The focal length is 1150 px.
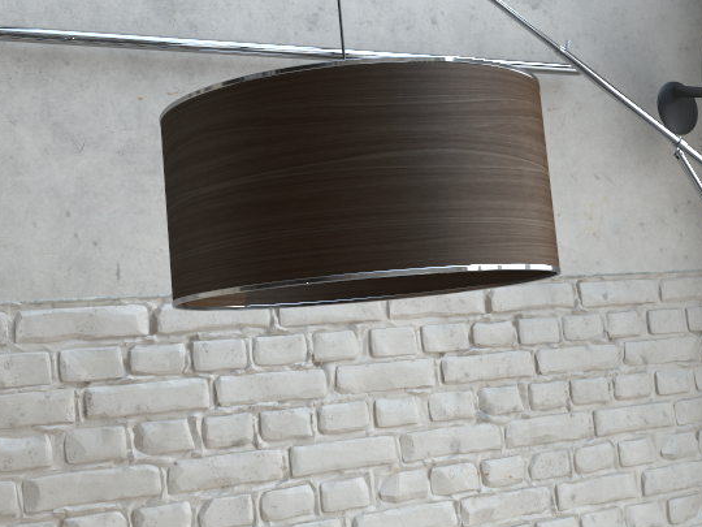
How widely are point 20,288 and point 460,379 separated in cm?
101

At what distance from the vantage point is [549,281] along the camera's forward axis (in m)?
2.79

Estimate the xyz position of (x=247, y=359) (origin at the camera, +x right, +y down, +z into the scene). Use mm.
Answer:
(-212, 196, 2351)

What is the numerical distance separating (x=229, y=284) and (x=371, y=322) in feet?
3.57

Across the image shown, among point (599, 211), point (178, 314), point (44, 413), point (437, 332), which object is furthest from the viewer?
point (599, 211)

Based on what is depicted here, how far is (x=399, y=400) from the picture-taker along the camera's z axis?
2.53 meters

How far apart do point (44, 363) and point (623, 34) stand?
1.73 metres

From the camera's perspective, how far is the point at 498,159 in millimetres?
1474

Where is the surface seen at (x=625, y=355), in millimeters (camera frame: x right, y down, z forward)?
(673, 225, 2866)

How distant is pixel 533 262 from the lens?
1501 mm

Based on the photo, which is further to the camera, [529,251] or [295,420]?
[295,420]

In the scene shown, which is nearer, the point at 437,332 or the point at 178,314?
the point at 178,314

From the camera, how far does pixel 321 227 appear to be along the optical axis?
4.61ft

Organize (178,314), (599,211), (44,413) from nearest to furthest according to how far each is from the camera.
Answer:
(44,413) → (178,314) → (599,211)

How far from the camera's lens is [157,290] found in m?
2.27

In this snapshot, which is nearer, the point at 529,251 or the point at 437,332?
the point at 529,251

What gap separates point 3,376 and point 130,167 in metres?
0.48

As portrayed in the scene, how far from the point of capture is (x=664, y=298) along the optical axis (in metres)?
2.96

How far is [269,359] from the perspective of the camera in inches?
93.5

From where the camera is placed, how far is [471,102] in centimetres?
146

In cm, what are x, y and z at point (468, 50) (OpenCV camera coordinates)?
(28, -51, 274)

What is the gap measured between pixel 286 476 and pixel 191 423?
239 mm

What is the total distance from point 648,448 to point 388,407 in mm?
750
